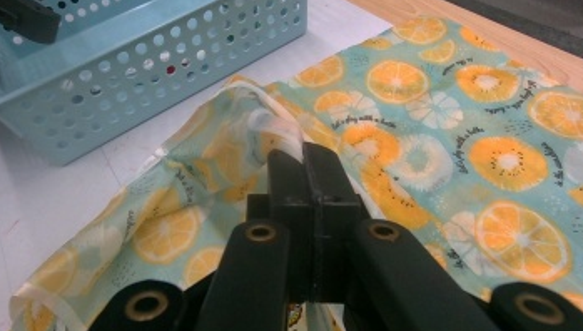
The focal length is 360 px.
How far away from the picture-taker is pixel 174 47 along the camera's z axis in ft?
0.920

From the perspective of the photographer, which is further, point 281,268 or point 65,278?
point 65,278

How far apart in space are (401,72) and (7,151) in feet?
1.168

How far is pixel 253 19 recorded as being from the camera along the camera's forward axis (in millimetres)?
313

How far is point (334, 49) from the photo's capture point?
1.178ft

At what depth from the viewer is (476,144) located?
27.0cm

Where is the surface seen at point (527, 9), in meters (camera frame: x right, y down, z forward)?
(0.912, -0.608, 1.446)

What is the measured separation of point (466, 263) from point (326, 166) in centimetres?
16.6

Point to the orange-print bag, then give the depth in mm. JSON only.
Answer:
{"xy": [496, 137], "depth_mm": 272}

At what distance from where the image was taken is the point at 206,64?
12.36 inches

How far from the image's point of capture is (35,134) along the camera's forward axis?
255 mm

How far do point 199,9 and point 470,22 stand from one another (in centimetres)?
28.8

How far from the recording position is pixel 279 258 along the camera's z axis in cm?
6.5

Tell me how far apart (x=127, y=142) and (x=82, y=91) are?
0.198 ft

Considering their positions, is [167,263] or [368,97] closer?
[167,263]

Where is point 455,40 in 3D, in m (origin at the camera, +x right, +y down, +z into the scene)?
(0.149, -0.114, 0.337)

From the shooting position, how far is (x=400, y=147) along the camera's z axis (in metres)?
0.274

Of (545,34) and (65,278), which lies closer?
(65,278)
